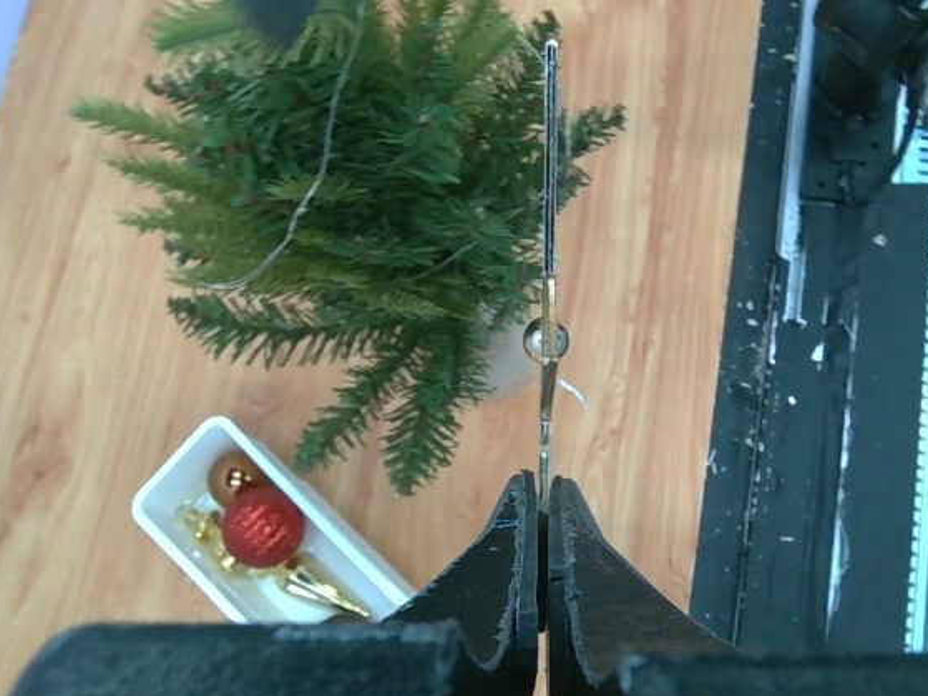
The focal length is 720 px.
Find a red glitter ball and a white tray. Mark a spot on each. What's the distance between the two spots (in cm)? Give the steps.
Red glitter ball: at (264, 522), depth ≈ 50.0 cm
White tray: at (249, 598), depth ≈ 53.3 cm
Difference in the image plane ≈ 6.7 cm
Depth difference = 53.3 − 50.0 = 3.3 cm
Distance = √(difference in the image plane² + depth difference²) = √(6.7² + 3.3²) = 7.5 cm
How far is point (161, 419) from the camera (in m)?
0.604
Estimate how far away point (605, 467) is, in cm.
56.0
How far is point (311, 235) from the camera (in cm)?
24.9
